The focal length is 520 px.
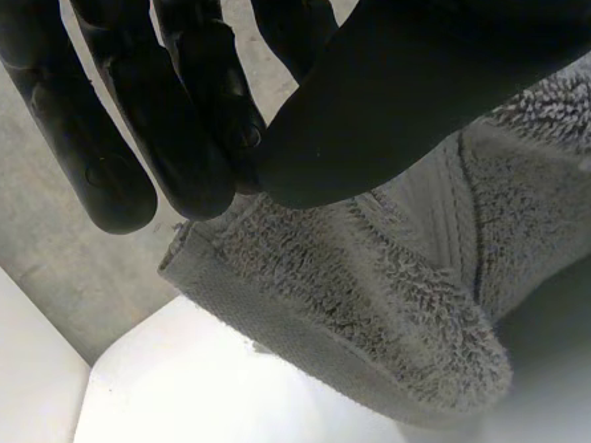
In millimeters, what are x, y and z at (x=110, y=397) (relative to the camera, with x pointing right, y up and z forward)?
(-192, -183, 526)

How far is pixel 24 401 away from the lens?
470 mm

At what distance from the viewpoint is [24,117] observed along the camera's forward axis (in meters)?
0.582

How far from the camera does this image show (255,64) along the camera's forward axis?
25.09 inches

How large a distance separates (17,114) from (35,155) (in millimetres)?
50

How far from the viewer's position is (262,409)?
1.251 feet

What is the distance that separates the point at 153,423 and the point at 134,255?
256 mm

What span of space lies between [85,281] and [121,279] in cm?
4.4

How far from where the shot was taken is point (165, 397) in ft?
1.539

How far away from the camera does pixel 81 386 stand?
1.911 feet

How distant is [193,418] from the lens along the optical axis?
0.417m

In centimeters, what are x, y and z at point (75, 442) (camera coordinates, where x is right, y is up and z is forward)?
(-21.3, -21.4, 48.5)

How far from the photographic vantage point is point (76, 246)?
0.626 metres

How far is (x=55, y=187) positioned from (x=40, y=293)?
0.135m

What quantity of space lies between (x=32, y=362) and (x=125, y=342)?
0.400ft

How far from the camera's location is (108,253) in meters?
0.637

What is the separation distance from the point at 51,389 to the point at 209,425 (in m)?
0.226

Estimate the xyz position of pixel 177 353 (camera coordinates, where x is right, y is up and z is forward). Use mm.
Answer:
(-123, -137, 533)
